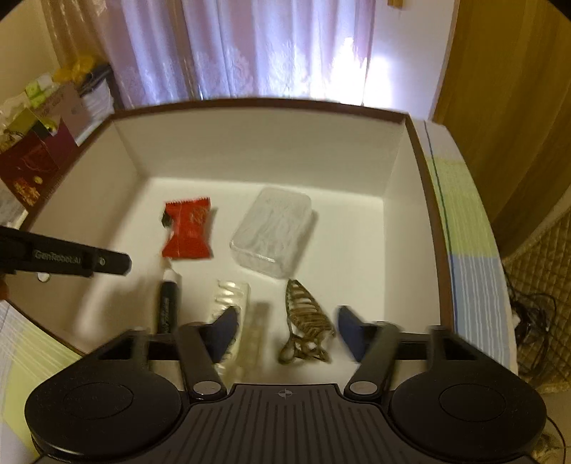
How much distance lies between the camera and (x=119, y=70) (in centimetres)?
106.7

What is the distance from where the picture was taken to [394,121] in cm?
21.9

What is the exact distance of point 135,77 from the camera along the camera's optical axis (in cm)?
112.0

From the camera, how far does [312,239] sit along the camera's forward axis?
28.1 centimetres

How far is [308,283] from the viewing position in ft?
0.83

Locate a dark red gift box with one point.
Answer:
(25, 167)

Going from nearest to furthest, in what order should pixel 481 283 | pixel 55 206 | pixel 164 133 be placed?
pixel 55 206 → pixel 481 283 → pixel 164 133

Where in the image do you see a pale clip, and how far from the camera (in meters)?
(230, 296), 0.209 meters

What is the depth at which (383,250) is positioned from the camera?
27.1 centimetres

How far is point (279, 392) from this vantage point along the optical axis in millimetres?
57

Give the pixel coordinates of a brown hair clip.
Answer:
(305, 321)

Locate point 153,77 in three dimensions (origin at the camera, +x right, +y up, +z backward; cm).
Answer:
(-71.2, 93.3, -110.9)

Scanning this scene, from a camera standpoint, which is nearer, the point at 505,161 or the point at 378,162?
the point at 378,162

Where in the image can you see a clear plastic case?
(272, 232)

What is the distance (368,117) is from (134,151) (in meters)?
0.30

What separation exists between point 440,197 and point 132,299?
1.300ft

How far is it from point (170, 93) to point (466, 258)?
1.51 meters

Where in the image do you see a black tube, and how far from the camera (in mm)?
[167, 306], 232 mm

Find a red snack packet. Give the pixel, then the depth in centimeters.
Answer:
[187,232], 27.2 centimeters

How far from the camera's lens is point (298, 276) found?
0.26 m

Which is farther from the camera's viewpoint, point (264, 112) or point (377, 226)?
point (377, 226)

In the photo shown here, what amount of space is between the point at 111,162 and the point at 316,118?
26.2 cm

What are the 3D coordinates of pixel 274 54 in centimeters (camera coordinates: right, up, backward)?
(-4.5, 94.6, -105.6)
